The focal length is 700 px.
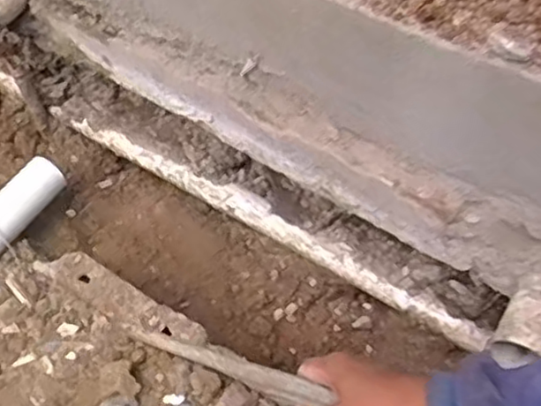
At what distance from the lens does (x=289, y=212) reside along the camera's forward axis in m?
1.875

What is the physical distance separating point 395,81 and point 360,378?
89.6 cm

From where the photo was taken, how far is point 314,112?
5.037 feet

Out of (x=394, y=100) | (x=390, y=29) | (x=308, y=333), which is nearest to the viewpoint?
(x=390, y=29)

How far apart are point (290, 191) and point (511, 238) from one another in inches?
24.31

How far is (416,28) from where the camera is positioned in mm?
1219

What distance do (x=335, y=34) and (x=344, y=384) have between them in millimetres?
914

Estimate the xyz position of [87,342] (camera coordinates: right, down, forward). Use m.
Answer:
(-0.415, 0.318, 1.580)

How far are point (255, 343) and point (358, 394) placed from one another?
127.1 centimetres

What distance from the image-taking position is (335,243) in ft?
5.996

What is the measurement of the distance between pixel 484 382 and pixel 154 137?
1636mm

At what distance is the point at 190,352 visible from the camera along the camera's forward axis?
61.1 centimetres

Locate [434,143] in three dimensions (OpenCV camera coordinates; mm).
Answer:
(328, -119, 1415)

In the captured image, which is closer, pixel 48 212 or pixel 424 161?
pixel 424 161

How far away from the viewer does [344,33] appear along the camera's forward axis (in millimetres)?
1316

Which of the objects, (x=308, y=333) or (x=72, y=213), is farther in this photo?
(x=72, y=213)

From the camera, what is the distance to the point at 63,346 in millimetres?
1588

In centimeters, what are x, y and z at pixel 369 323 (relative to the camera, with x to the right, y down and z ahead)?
(25.2, 30.8, 180.0)

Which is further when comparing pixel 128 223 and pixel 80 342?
pixel 128 223

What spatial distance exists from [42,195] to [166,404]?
1.418m

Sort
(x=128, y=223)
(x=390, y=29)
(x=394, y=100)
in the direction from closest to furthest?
(x=390, y=29) < (x=394, y=100) < (x=128, y=223)

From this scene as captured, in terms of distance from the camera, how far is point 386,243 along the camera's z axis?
1788 millimetres

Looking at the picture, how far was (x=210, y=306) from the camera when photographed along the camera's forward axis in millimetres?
1885
